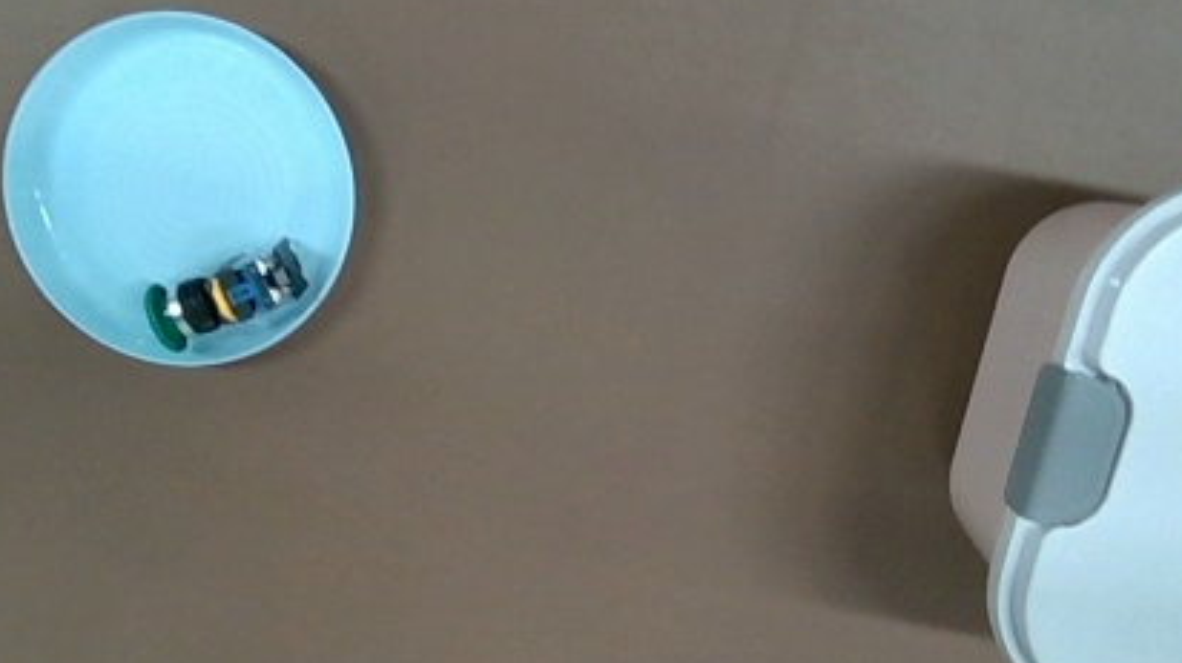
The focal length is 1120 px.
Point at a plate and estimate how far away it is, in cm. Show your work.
Position in the image: (176, 144)
Edge pixels: (179, 12), (179, 365)
Span in pixels = 365 - 12 = 353 px
True span ≈ 18.2 cm
Distance from the camera = focal length * true span / span in pixels = 1120 * 18.2 / 353 = 57.7 cm
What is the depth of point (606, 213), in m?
0.587
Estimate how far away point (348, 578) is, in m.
0.636
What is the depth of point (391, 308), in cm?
60.2
